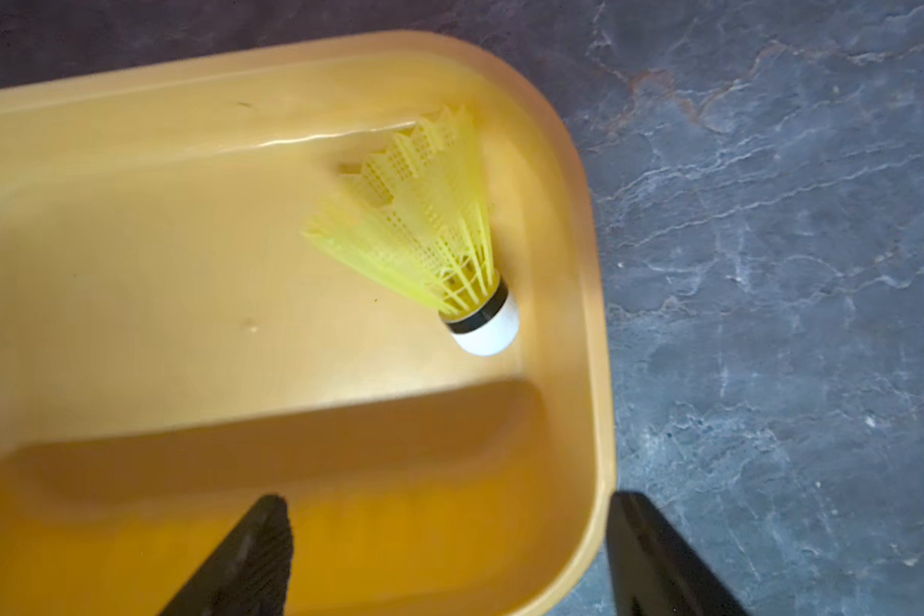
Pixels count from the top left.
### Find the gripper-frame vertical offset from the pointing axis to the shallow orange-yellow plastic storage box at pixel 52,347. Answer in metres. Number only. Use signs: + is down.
0.041

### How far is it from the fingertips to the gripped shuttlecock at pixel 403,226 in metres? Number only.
0.076

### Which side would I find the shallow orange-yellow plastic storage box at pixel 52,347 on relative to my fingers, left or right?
left

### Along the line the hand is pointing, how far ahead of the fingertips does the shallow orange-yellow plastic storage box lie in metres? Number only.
0.101

